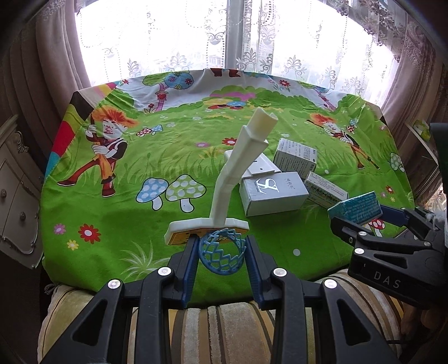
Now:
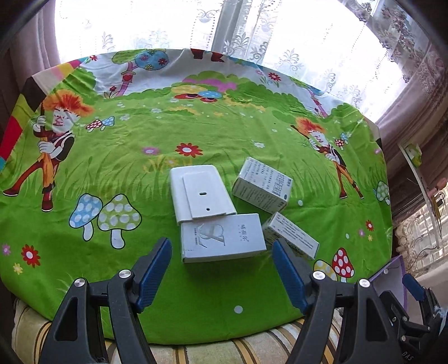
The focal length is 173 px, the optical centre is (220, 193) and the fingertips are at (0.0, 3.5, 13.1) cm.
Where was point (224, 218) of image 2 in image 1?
[274, 175]
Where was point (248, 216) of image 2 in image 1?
[290, 173]
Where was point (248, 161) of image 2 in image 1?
[281, 140]
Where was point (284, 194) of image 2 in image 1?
[313, 159]
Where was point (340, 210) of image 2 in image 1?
[360, 177]
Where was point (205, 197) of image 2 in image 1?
[256, 163]
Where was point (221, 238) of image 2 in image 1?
[274, 187]
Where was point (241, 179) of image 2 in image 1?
[279, 151]
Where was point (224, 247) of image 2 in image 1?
[279, 193]
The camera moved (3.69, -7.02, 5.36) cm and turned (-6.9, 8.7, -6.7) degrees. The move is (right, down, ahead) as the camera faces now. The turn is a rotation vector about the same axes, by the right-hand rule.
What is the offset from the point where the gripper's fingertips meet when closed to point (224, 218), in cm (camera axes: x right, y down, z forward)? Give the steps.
In image 1: (274, 175)
Lens distortion: small
With the camera's turn undone = (274, 175) rotated by (6.9, -8.7, 6.7) degrees = (250, 159)
Parallax in y = 159 − 218 = -59 px
Pixels from centre = 159 − 193 = -34 px
Depth = (focal length × move down − pixels from centre × move ahead) / parallax = (173 × (-7.02) − (-34) × 5.36) / (-59) = (-1214.46 − (-182.24)) / (-59) = -1032.22 / (-59) = 17.5 cm
Right of the camera = (x − centre x) × depth / focal length = (224 − 220) × 17.5 / 173 = 0.4 cm
Down from the camera = (y − centre y) × depth / focal length = (218 − 193) × 17.5 / 173 = 2.5 cm
From the fingertips = (right, down, depth) − fingertips = (0.4, 2.5, 17.5) − (0.0, 3.5, 13.1) = (0.4, -1.0, 4.4) cm
Between the fingers? no
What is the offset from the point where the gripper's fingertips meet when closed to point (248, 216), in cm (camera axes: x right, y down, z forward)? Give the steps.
In image 1: (290, 173)
Lens distortion: small
With the camera's turn undone = (290, 173) rotated by (6.9, -8.7, 6.7) degrees = (265, 160)
Parallax in y = 160 − 216 = -56 px
Pixels from centre = 160 − 193 = -33 px
Depth = (focal length × move down − pixels from centre × move ahead) / parallax = (173 × (-7.02) − (-33) × 5.36) / (-56) = (-1214.46 − (-176.88)) / (-56) = -1037.58 / (-56) = 18.5 cm
Right of the camera = (x − centre x) × depth / focal length = (248 − 220) × 18.5 / 173 = 3.0 cm
Down from the camera = (y − centre y) × depth / focal length = (216 − 193) × 18.5 / 173 = 2.5 cm
From the fingertips = (right, down, depth) − fingertips = (3.0, 2.5, 18.5) − (0.0, 3.5, 13.1) = (3.0, -1.0, 5.4) cm
Between the fingers? no
